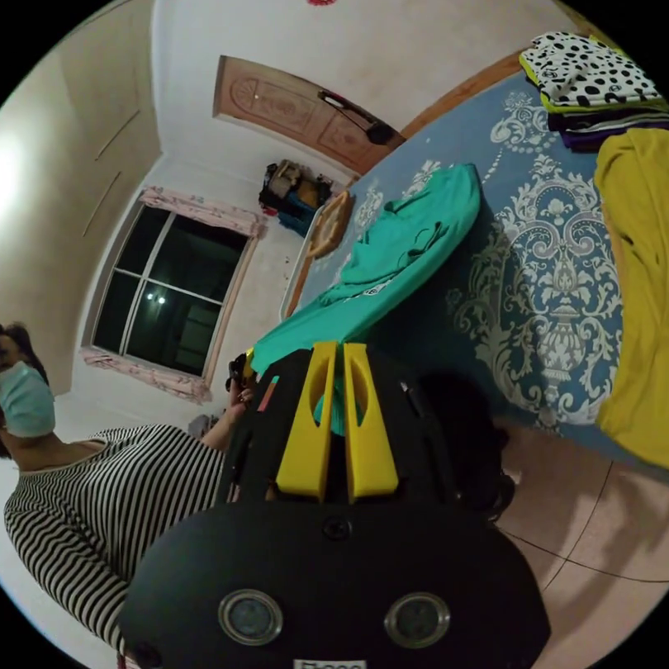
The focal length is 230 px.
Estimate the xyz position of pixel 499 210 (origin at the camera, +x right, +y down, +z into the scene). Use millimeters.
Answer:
(415, -324, 457)

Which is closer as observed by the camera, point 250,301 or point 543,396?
point 543,396

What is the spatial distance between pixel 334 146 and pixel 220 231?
2.601 m

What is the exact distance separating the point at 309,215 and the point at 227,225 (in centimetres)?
151.2

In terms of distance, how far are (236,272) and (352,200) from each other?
3237 mm

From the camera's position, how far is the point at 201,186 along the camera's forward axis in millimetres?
3470

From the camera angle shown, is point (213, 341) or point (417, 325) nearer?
point (417, 325)

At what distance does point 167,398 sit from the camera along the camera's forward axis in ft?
11.093

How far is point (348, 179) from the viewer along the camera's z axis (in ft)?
11.701

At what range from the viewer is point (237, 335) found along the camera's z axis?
3935 mm

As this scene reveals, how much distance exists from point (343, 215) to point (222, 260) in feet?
11.528

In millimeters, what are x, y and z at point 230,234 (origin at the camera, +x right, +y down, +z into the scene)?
(-2027, -1976, 4064)

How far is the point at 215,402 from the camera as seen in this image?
3768mm

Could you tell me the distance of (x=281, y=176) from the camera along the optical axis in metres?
3.244

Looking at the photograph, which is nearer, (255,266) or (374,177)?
(374,177)

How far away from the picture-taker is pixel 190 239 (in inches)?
149.41

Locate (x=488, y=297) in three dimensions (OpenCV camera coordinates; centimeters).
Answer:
(33.5, -8.5, 43.9)

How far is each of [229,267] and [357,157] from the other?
2993mm

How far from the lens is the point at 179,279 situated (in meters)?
3.767

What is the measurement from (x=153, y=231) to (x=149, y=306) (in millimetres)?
1457

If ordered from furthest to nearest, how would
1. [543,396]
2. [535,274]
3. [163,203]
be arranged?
[163,203] → [535,274] → [543,396]

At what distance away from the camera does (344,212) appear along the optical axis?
1.405 meters

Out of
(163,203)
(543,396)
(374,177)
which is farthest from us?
(163,203)
